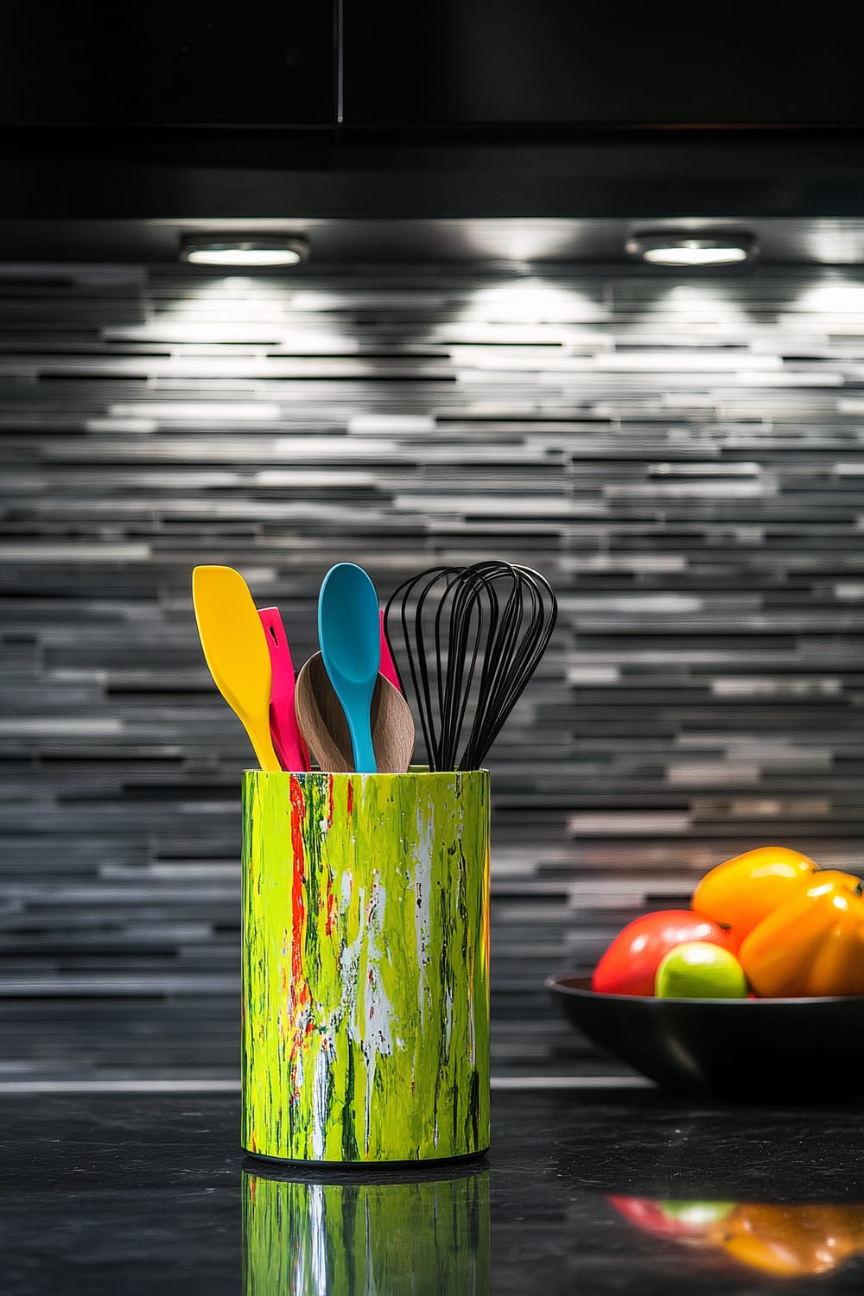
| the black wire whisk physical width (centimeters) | 7.6 |
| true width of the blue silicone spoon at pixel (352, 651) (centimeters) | 2.5 |
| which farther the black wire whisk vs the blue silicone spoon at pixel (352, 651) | black wire whisk |
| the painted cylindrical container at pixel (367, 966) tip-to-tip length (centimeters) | 16.4 |
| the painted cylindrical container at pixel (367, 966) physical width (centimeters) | 10.5 |
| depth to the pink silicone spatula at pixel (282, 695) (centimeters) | 100.2 |
